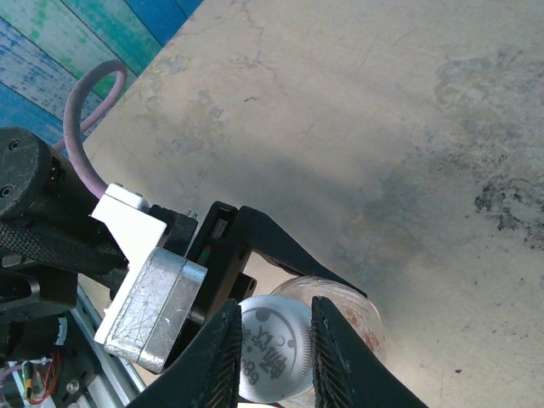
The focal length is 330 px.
So how far away from us is the white bottle cap at x=274, y=352 in this picture?
=> 9.8cm
Is the surface at x=135, y=365 farther from the camera than the surface at x=54, y=25, or is it the other way around?
=> the surface at x=54, y=25
What's the spatial distance between the white bottle cap at x=274, y=352 and the surface at x=32, y=347?
=> 45.7cm
How far back is the surface at x=32, y=347 relative to the surface at x=239, y=252, as seen by the camera?
=> 21.4cm
Relative to the camera, is the surface at x=229, y=161 nearer than the surface at x=245, y=355?
=> nope
How far away does the surface at x=194, y=46 sit from the point where this was shot?
=> 59.3cm
